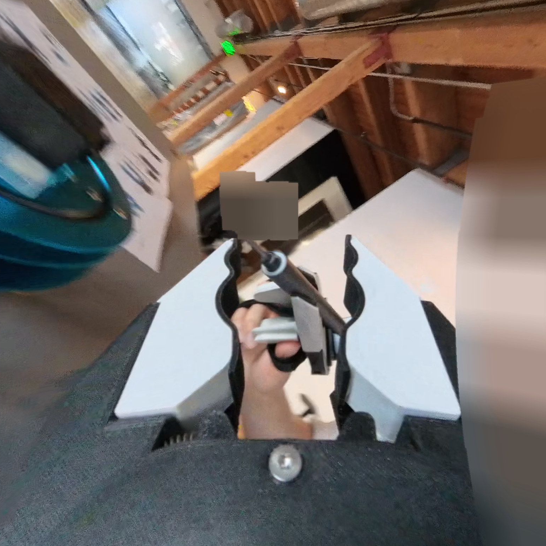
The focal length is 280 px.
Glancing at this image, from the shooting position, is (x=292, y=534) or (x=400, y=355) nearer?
(x=292, y=534)

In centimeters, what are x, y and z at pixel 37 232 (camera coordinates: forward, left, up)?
(10.6, 8.2, 1.4)

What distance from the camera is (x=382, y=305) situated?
0.287 ft

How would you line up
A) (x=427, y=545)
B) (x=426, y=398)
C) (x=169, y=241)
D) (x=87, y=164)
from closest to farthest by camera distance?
1. (x=427, y=545)
2. (x=426, y=398)
3. (x=87, y=164)
4. (x=169, y=241)

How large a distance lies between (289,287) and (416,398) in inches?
4.77

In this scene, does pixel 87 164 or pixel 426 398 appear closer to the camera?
pixel 426 398

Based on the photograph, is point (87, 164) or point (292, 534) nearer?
point (292, 534)

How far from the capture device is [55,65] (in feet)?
1.36

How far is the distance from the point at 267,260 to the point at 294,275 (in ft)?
0.08

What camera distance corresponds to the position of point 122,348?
0.265 feet

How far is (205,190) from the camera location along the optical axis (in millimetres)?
2773

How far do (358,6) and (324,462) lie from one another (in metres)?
3.22

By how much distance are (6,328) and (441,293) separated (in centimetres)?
248.8

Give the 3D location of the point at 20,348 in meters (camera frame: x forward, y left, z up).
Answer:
(0.158, 0.129, -0.039)

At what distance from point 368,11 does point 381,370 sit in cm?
395.4

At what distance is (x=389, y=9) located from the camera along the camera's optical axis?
8.024 feet

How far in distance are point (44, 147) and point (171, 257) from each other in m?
0.26

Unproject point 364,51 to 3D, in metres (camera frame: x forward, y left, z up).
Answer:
(2.370, -0.809, 1.933)

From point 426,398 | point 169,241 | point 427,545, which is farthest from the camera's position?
point 169,241

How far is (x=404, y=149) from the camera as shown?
4240mm

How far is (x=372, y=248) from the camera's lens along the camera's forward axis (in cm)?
283.6

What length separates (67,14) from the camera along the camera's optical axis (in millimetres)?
4697

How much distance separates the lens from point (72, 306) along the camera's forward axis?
0.659 feet
